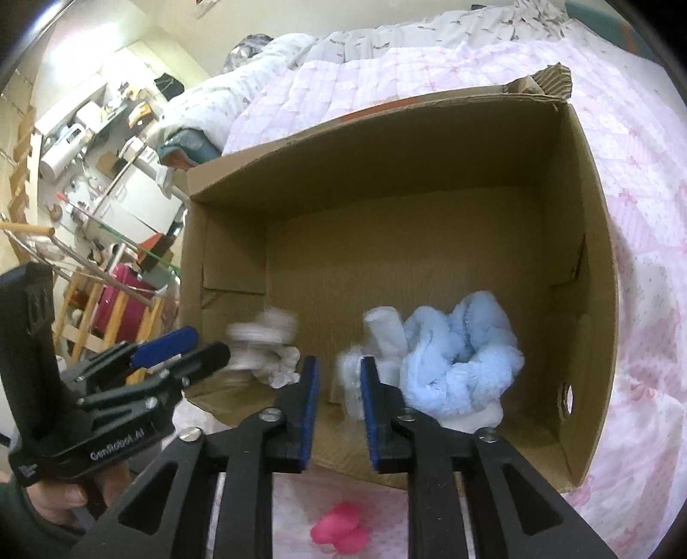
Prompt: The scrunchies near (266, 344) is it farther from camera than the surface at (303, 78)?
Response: No

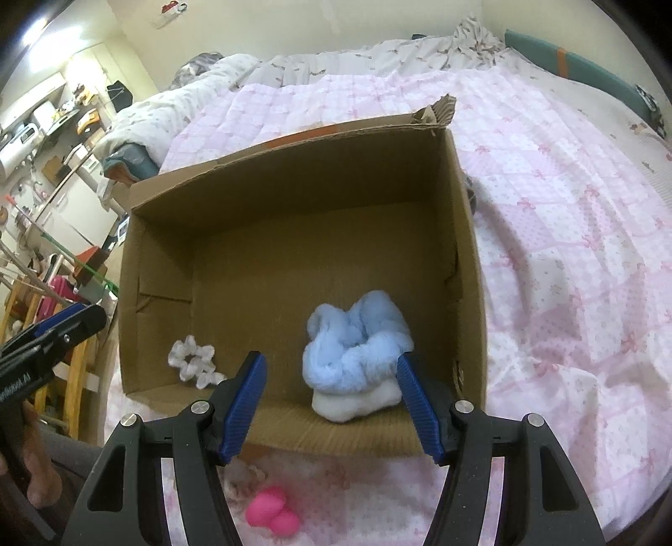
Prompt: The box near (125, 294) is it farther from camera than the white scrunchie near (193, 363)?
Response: No

